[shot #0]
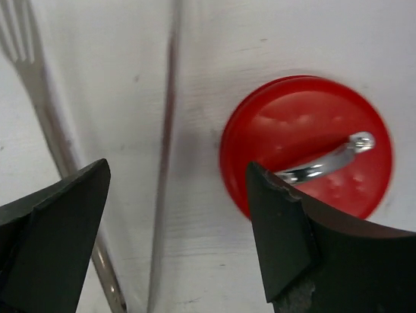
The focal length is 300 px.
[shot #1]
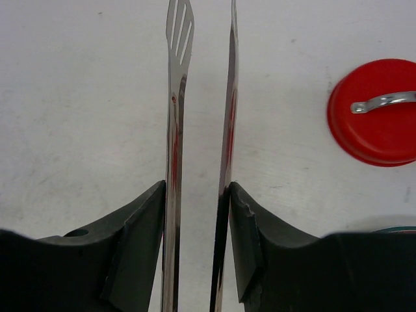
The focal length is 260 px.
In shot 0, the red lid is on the right.
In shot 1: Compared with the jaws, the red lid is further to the right in the image.
